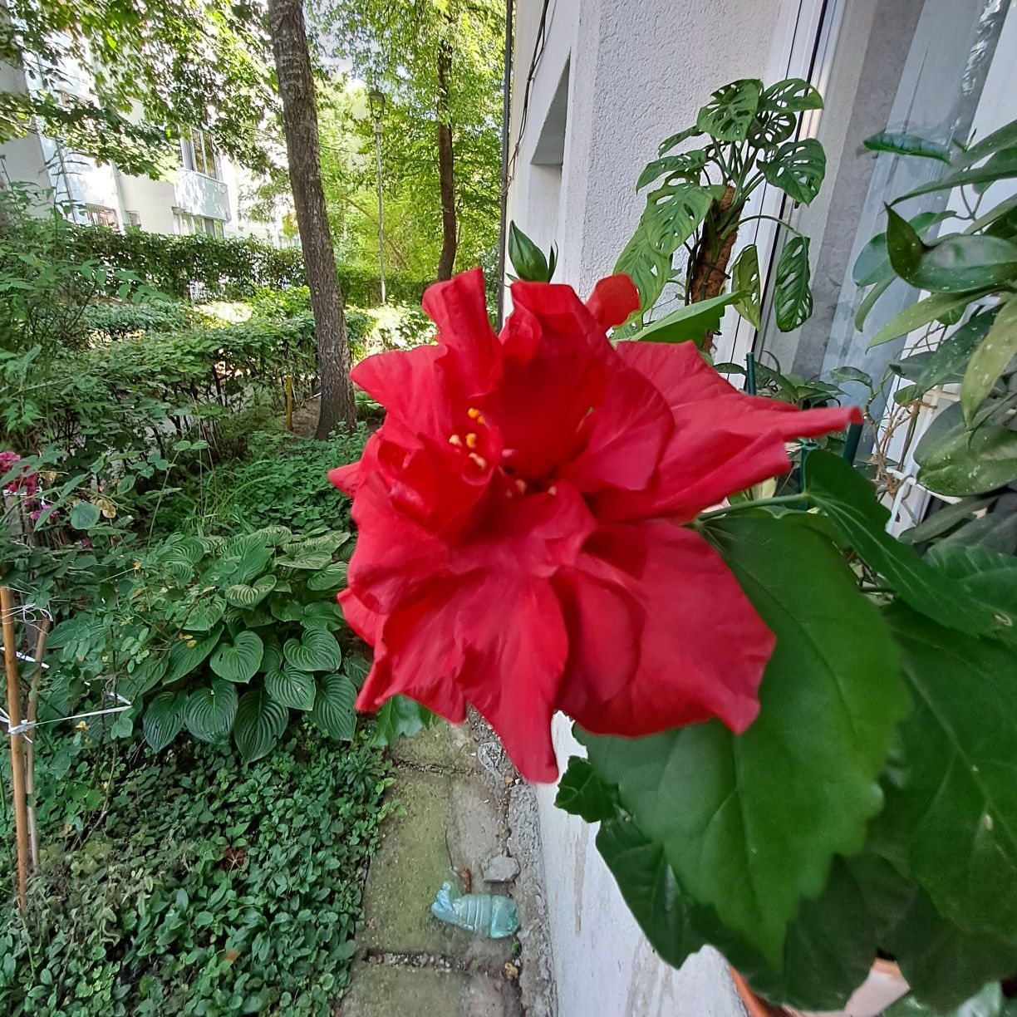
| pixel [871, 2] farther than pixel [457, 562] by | 488 millimetres |
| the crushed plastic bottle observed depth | 1561 millimetres |
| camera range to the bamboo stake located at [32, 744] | 1491 millimetres |
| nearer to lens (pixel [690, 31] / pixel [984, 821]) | Pixel [984, 821] |
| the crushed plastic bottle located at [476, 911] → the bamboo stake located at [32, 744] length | 1058 millimetres |
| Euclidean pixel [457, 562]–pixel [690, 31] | 1108 millimetres |
